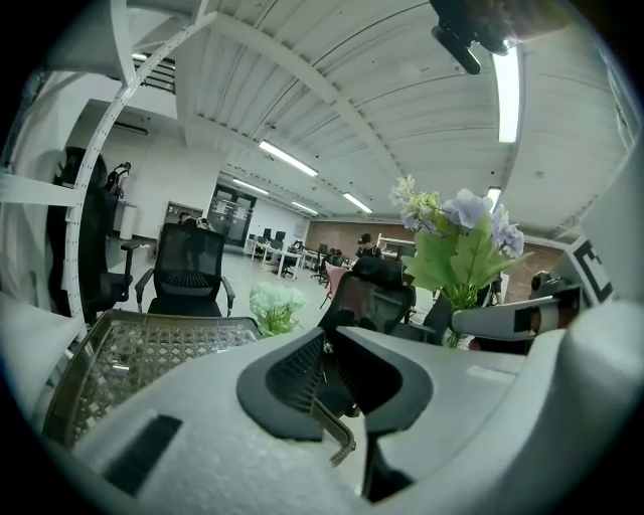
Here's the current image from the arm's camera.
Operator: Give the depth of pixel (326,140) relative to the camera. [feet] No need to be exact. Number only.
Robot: 7
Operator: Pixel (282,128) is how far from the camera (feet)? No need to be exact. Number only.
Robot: 6
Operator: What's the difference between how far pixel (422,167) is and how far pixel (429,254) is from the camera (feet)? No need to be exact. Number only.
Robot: 6
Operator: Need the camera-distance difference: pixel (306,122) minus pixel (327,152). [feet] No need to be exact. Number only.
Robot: -2
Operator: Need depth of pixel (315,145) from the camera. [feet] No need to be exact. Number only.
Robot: 7
